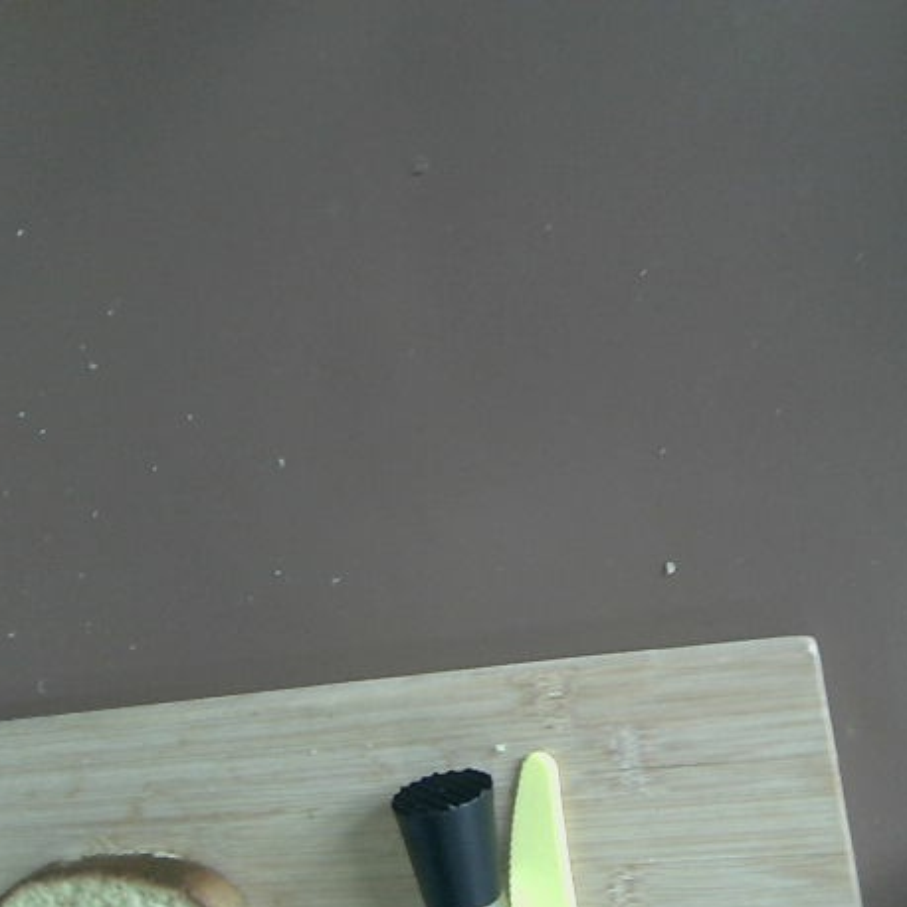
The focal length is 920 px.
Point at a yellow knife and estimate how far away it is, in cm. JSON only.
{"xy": [537, 854], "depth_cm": 28.5}
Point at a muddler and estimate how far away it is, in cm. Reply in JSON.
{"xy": [446, 824], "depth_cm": 26.8}
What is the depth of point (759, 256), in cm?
28.3
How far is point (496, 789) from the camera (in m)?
0.294
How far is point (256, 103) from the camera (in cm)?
31.6
